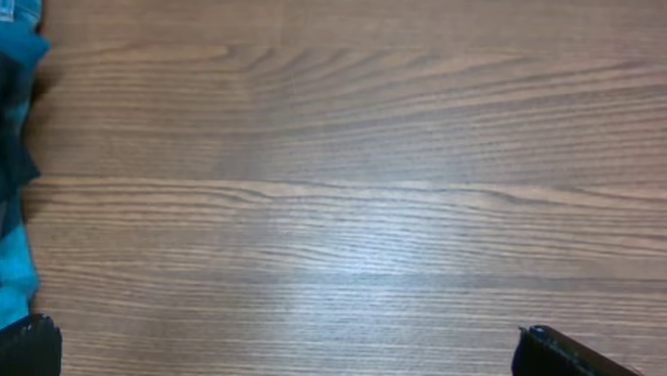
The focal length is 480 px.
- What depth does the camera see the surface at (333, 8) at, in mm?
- That's 433 mm.
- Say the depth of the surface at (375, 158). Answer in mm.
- The surface at (375, 158) sits about 397 mm away.
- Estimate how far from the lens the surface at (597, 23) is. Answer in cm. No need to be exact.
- Estimated at 46 cm.
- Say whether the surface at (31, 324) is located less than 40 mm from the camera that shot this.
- no
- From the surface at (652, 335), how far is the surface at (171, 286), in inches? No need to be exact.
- approx 14 in
